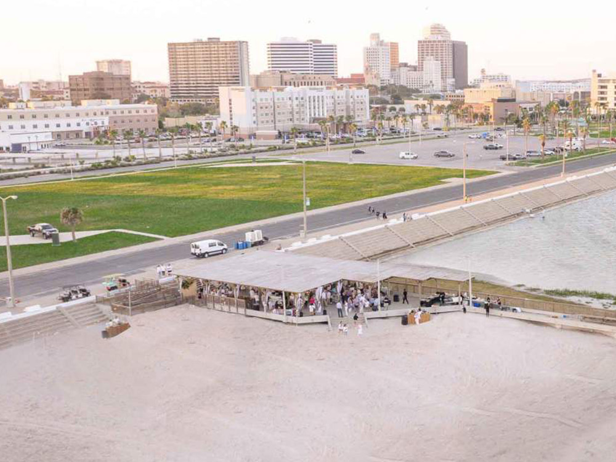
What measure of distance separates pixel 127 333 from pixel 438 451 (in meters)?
18.2

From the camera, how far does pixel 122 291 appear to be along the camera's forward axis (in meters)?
42.4

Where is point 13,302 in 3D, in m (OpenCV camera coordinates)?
(-15.46, 3.74, 40.14)

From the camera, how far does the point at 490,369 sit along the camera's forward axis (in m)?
31.5

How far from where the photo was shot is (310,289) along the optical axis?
38.0 metres

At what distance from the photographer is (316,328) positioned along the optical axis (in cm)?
3697

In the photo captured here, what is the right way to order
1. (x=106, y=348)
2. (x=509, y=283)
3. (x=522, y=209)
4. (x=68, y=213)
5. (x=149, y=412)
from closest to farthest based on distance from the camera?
(x=149, y=412) → (x=106, y=348) → (x=509, y=283) → (x=68, y=213) → (x=522, y=209)

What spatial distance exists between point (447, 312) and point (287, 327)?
8389 mm

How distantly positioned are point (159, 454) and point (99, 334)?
13644mm

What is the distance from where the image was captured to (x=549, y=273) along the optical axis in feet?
165

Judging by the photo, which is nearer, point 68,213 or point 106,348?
point 106,348

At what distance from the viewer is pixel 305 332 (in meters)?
36.5

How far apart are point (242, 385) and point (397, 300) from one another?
13.0 metres

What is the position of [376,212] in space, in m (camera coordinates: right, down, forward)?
(5.99, -1.64, 66.78)

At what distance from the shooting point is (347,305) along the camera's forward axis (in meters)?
38.8

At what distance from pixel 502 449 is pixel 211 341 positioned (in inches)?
611

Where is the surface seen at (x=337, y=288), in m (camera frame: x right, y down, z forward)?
(1.57, 3.04, 40.32)

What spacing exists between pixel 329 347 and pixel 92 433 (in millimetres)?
11654

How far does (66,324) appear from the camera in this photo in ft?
126

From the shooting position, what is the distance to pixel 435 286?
43.5m

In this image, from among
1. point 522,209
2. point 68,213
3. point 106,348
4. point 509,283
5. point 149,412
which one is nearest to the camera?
point 149,412

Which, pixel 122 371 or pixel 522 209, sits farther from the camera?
pixel 522 209

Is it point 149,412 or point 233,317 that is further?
point 233,317
